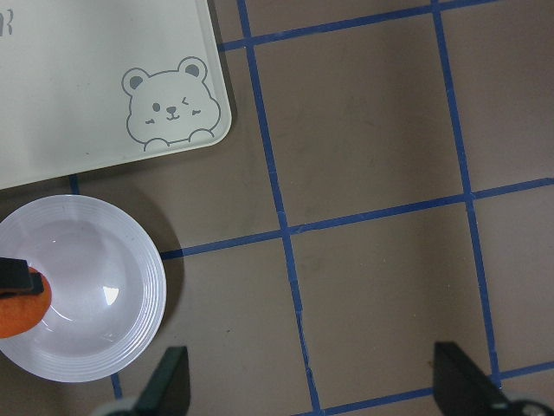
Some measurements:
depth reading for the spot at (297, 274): 510 mm.
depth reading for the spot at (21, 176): 490 mm.
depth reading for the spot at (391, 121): 505 mm.
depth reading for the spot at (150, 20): 487 mm.
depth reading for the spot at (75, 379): 479 mm.
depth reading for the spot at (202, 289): 506 mm.
